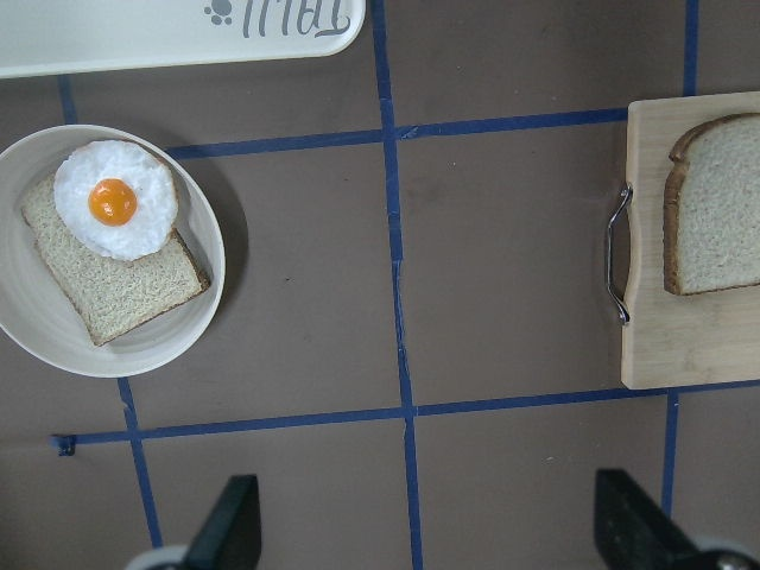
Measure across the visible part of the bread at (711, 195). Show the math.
True size ≈ 13.0 cm
Opposite edges: (711, 121), (711, 290)
Apparent size = 290 − 121 = 169 px
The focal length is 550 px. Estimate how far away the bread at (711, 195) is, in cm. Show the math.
Distance = focal length × true size / apparent size = 550 × 13.0 / 169 = 42.3 cm
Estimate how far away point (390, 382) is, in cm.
48.3
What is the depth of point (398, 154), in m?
0.44
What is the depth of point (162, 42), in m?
0.41
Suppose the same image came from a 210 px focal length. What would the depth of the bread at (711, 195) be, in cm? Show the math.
Distance = focal length × true size / apparent size = 210 × 13.0 / 169 = 16.2 cm
